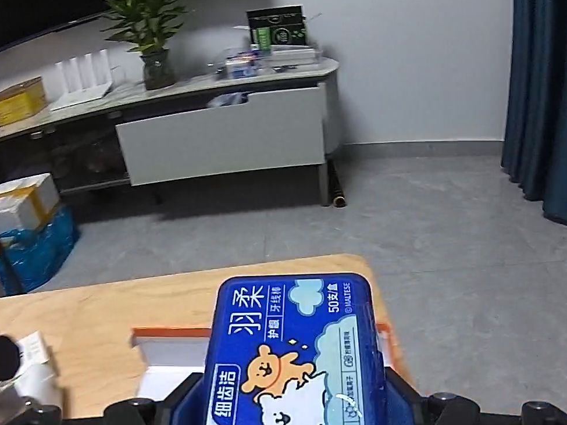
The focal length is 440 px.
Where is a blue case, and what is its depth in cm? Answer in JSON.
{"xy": [293, 415], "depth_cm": 11.4}
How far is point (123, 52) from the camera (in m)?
1.38
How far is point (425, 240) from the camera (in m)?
1.23
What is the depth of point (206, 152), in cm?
123.4
